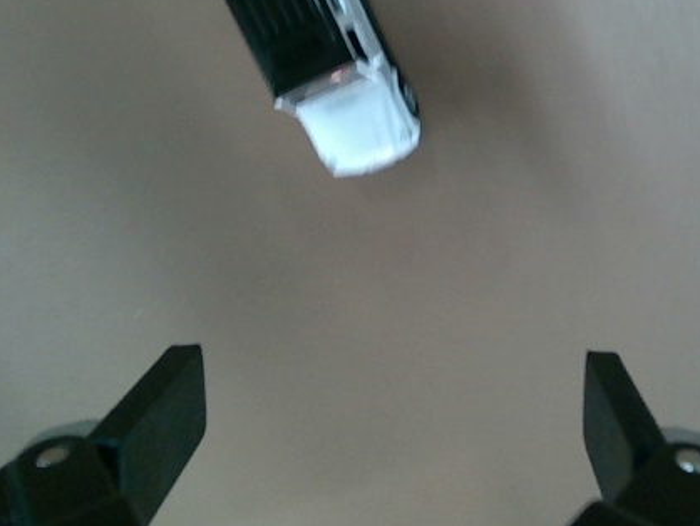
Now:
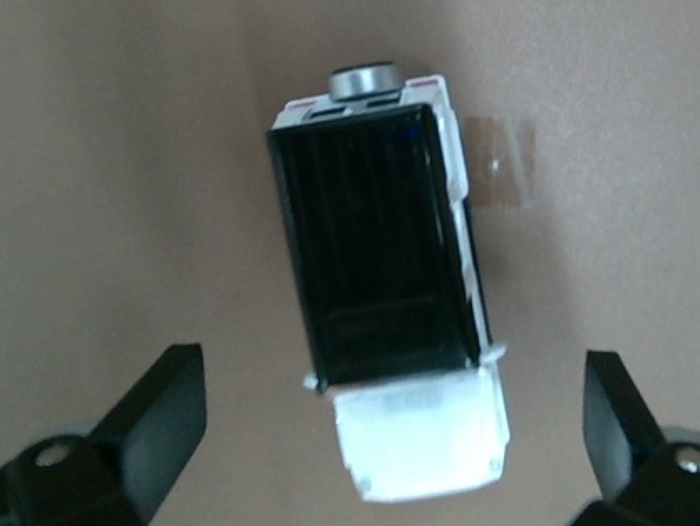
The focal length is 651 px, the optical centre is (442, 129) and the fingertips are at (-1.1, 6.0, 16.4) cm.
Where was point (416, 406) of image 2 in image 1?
[345, 107]
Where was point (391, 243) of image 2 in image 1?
[286, 1]
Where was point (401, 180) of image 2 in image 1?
out of view
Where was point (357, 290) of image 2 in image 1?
[275, 35]
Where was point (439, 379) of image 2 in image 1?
[352, 88]
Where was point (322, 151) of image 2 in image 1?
out of view
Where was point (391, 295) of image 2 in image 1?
[291, 30]
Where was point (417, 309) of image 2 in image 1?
[309, 37]
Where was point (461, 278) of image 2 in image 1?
[335, 17]
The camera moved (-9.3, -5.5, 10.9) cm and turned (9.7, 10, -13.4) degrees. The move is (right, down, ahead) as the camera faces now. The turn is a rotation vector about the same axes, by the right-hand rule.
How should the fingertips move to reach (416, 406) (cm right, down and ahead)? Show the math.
Same point in image 1: (345, 107)
Lens distortion: small
Without the rotation = (345, 107) rotated by (-9.7, -10, 13.4) degrees = (219, 182)
Disparity in y = 182 - 406 = -224 px
Pixels from centre = 182 - 129 = 53 px
Depth = (focal length * move down - pixels from centre * move ahead) / disparity = (651 * (-5.5) - 53 * 10.9) / (-224) = (-3580.5 - 577.7) / (-224) = -4158.2 / (-224) = 18.6 cm
Right of the camera = (x - centre x) * depth / focal length = (416 - 442) * 18.6 / 651 = -0.7 cm
Down from the camera = (y - centre y) * depth / focal length = (406 - 129) * 18.6 / 651 = 7.9 cm
Offset = (right, down, depth) - fingertips = (-0.7, 7.9, 18.6) - (-1.1, 6.0, 16.4) = (0.4, 1.9, 2.2) cm
Would closing now pinch that exact spot? no
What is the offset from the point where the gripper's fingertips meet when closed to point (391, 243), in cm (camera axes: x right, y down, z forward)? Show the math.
Same point in image 1: (286, 1)
Lens distortion: small
Without the rotation = (286, 1) rotated by (-9.7, -10, 13.4) degrees = (188, 61)
Disparity in x = 188 - 391 = -203 px
Pixels from centre = 188 - 442 = -254 px
Depth = (focal length * move right - pixels from centre * move ahead) / disparity = (651 * (-9.3) - (-254) * 10.9) / (-203) = (-6054.3 - (-2768.6)) / (-203) = -3285.7 / (-203) = 16.2 cm
Right of the camera = (x - centre x) * depth / focal length = (391 - 442) * 16.2 / 651 = -1.3 cm
Down from the camera = (y - centre y) * depth / focal length = (243 - 129) * 16.2 / 651 = 2.8 cm
Offset = (right, down, depth) - fingertips = (-1.3, 2.8, 16.2) - (-1.1, 6.0, 16.4) = (-0.2, -3.2, -0.2) cm
Would closing now pinch that exact spot? no
